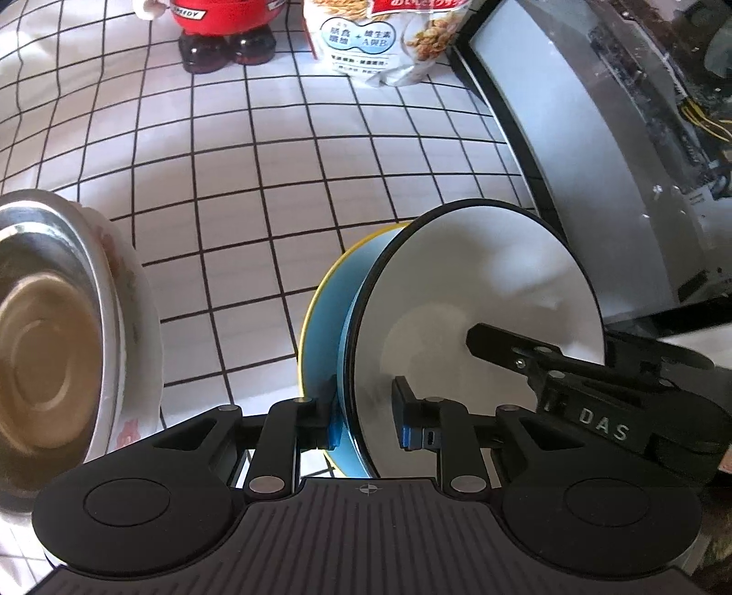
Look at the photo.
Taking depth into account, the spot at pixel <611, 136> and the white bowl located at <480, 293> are 18.7 centimeters apart.
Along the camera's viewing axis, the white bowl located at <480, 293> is 16.4 centimeters out.
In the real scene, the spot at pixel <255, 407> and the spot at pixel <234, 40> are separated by 29.5 centimeters, point to point.
